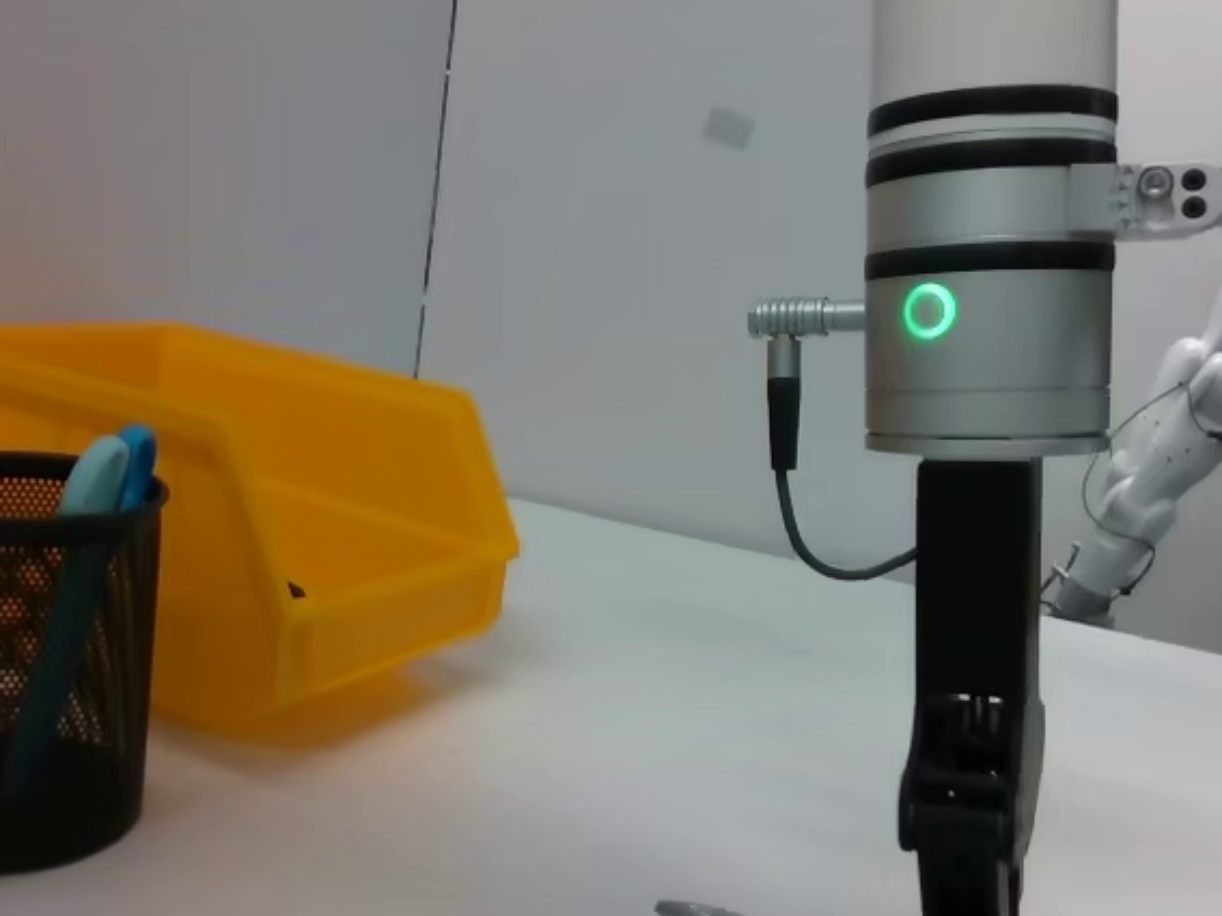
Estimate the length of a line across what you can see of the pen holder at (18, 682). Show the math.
Real span ≈ 13.0 cm
Opposite edges: (34, 453), (34, 869)
Apparent span = 869 − 453 = 416 px
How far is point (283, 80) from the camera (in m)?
0.724
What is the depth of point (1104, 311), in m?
0.282
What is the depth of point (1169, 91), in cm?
224.5
